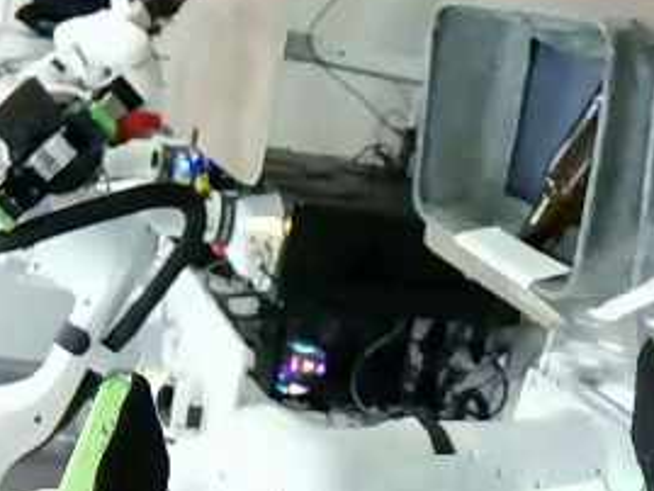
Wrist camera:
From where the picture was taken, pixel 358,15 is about 2.7 m away.
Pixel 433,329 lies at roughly 2.4 m from the camera.
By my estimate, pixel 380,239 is 2.0 m from the camera.
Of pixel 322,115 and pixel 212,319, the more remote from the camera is pixel 322,115.
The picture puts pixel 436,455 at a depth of 0.9 m.
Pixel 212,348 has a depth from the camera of 2.2 m.
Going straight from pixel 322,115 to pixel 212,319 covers 1.0 m.
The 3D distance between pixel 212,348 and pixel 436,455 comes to 1.4 m.
